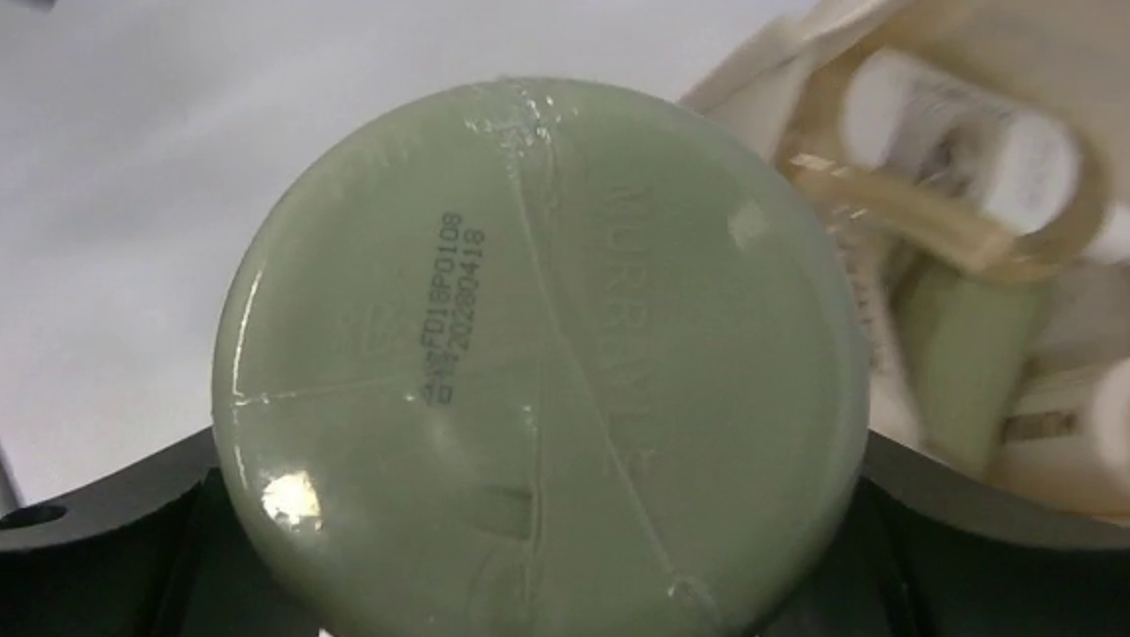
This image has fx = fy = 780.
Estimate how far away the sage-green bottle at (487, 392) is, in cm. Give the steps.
Real span ≈ 6.9 cm
Endpoints: (213, 392), (867, 392)
Span in the image = 867 - 213 = 654 px
Distance = focal length · real span / span in the image = 780 · 6.9 / 654 = 8.2 cm
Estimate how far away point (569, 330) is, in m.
0.080
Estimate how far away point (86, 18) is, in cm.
51.9
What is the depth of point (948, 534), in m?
0.065
